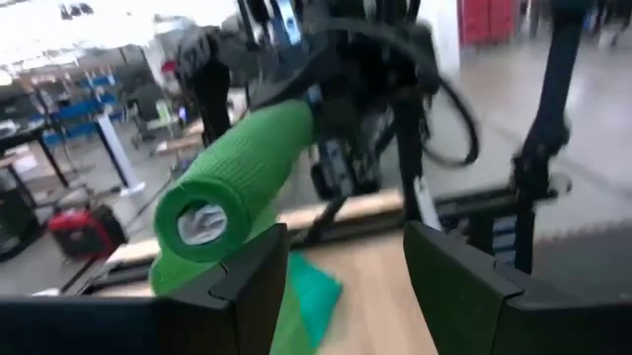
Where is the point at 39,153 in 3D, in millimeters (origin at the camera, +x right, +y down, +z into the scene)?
(-3132, -298, 3562)

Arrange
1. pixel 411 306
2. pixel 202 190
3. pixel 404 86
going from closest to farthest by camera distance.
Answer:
pixel 202 190
pixel 404 86
pixel 411 306

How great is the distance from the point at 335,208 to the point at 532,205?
392 mm

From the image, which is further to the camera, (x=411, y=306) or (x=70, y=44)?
(x=70, y=44)

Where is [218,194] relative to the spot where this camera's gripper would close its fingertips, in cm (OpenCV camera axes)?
(-4.5, -1.4, 0.2)

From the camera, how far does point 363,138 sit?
0.786 feet

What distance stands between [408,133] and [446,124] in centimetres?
322.6

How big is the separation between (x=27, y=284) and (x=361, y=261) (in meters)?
2.90

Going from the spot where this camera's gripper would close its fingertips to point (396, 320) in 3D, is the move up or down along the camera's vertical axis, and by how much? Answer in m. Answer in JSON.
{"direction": "down", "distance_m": 0.188}

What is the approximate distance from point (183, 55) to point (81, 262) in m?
2.69

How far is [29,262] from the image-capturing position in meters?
2.66

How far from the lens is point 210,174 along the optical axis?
0.11 metres

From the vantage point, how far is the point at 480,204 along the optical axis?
0.66 metres

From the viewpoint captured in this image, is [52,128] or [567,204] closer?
[567,204]

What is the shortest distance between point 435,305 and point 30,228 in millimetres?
4061

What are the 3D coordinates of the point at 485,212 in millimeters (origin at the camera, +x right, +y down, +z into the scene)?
(335, 66, 638)

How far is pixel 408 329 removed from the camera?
449mm

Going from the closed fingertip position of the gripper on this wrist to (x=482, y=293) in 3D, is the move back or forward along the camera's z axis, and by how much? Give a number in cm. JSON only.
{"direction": "back", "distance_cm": 4.6}

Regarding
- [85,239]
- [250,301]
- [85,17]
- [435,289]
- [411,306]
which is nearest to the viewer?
[250,301]

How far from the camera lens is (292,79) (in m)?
0.20

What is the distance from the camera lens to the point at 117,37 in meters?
4.01

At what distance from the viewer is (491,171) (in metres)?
2.34

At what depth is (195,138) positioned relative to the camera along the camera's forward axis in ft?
6.94

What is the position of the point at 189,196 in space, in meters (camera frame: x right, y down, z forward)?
(-0.045, 0.006, 0.111)

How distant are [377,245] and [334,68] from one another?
48.9 cm

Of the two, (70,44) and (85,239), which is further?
(70,44)

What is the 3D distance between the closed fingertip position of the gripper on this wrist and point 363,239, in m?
0.58
